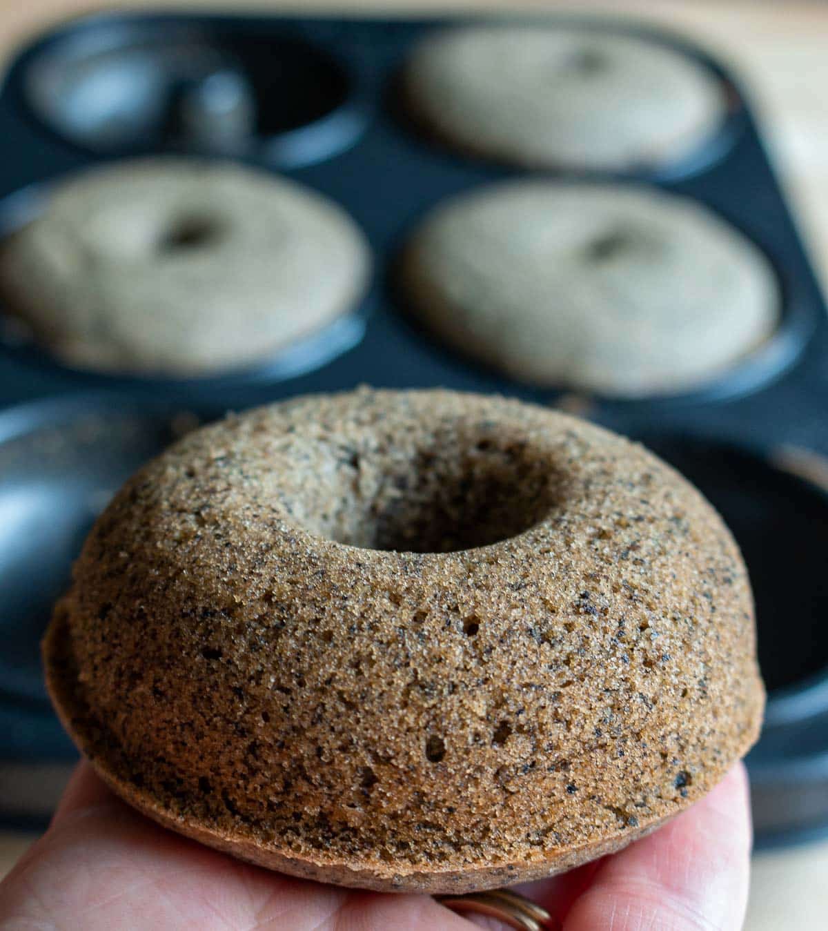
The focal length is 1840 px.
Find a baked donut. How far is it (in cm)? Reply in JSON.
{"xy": [406, 640], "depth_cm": 19.4}
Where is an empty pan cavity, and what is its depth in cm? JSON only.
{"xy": [192, 92], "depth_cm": 46.3}
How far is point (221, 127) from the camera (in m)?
0.469
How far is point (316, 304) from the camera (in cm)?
35.0
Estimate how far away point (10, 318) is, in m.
0.349
